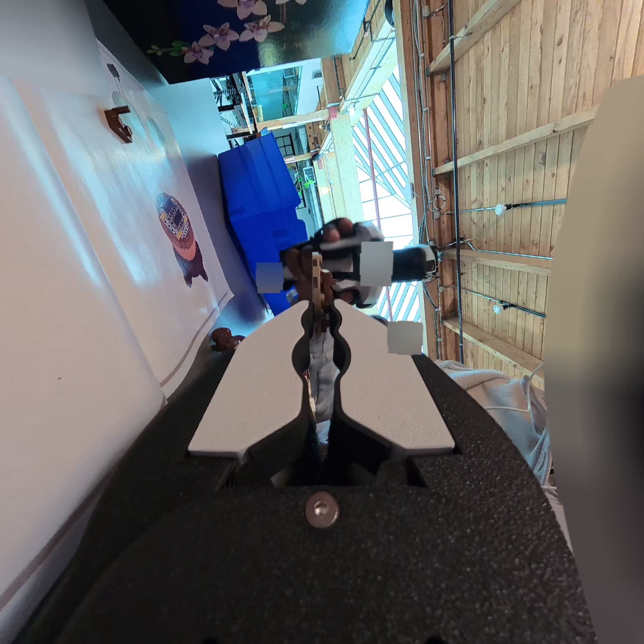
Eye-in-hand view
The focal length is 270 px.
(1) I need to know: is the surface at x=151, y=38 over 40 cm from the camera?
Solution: Nope.
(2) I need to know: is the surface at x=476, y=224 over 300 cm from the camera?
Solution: Yep.
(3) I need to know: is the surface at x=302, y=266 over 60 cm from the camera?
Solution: Nope.
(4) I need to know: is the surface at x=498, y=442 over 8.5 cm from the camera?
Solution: Nope.
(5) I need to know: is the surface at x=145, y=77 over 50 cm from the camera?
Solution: Nope.
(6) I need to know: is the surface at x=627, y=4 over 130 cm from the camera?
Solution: Yep.
